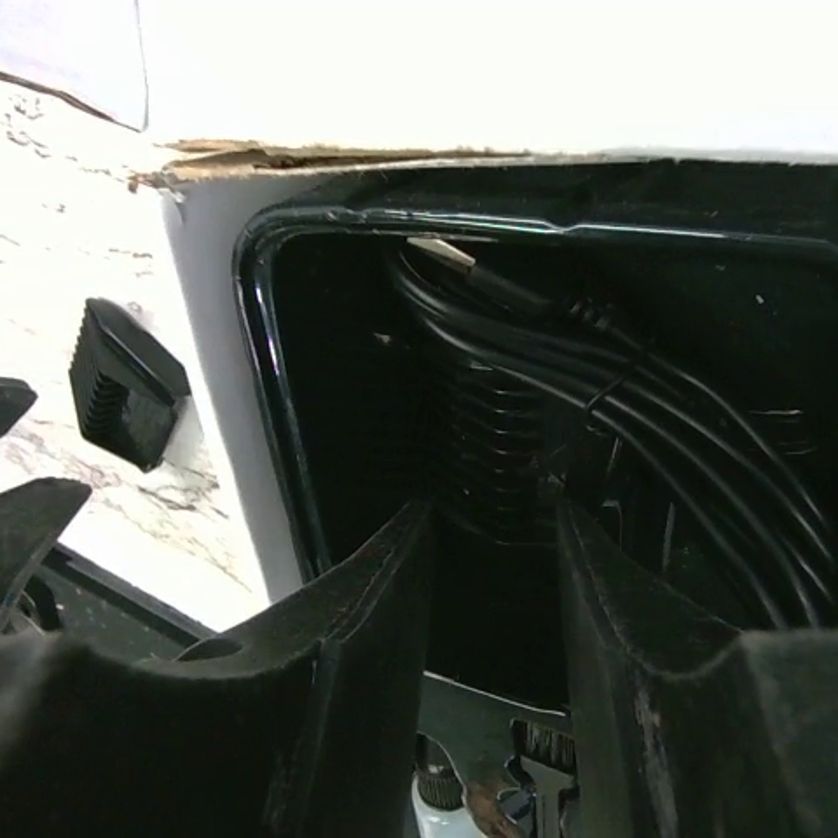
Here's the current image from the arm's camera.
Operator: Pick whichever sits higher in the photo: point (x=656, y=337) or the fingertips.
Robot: point (x=656, y=337)
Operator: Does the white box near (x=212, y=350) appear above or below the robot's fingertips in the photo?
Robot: above
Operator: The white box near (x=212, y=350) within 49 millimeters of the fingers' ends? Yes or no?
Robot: no
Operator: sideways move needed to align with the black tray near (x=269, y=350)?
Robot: left 36 millimeters
